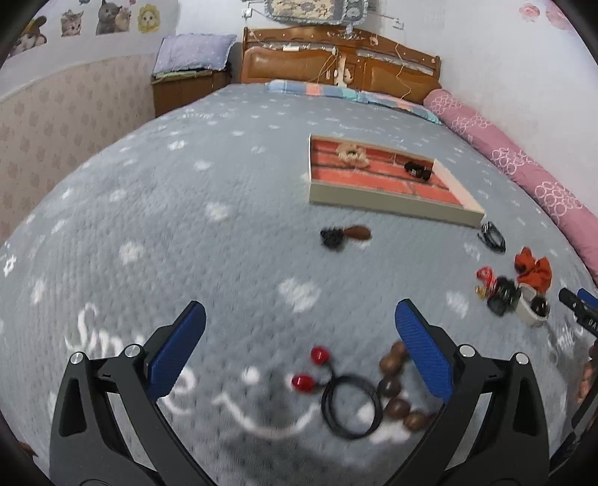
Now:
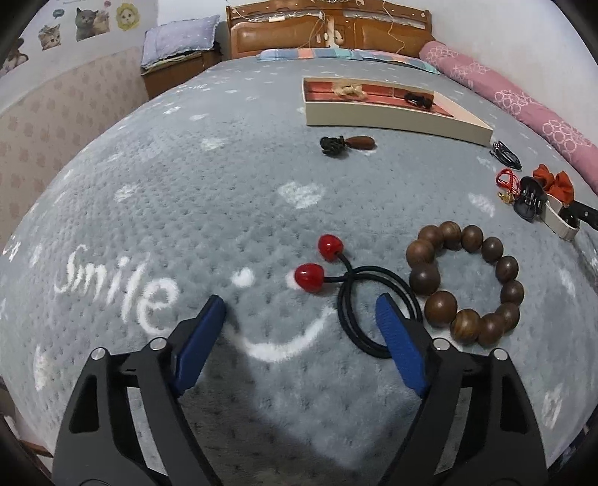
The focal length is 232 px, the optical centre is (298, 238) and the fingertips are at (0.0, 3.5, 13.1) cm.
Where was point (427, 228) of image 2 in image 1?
[399, 344]
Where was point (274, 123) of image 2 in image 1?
[277, 193]
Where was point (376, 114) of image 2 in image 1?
[375, 199]
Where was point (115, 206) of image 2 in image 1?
[121, 267]
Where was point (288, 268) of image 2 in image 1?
[285, 371]
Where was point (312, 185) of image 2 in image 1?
[309, 285]
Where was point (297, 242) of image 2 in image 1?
[293, 347]
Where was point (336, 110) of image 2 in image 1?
[337, 193]
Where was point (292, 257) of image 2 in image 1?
[288, 362]
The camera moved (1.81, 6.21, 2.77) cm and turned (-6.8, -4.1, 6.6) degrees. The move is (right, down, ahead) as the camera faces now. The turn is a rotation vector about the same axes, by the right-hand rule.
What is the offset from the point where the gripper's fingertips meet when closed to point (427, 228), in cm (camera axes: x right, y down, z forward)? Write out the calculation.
Match in image 1: (399, 344)
Lens distortion: too large to triangulate
Estimated depth ≈ 13.7 cm
Right of the camera ≈ 8.5 cm
Down from the camera ≈ -0.6 cm
From the fingertips = (right, down, depth) - fingertips = (8.5, -0.6, 13.7) - (0.0, 3.5, 13.1) = (8.5, -4.1, 0.6) cm
Between the fingers? no
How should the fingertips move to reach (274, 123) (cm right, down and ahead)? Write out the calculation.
Match in image 1: (277, 193)
Lens distortion: too large to triangulate
Estimated depth ≈ 30.0 cm
Right of the camera ≈ -3.5 cm
Down from the camera ≈ -16.4 cm
From the fingertips = (right, down, depth) - fingertips = (-3.5, -16.4, 30.0) - (0.0, 3.5, 13.1) = (-3.5, -19.9, 16.9) cm
Between the fingers? no
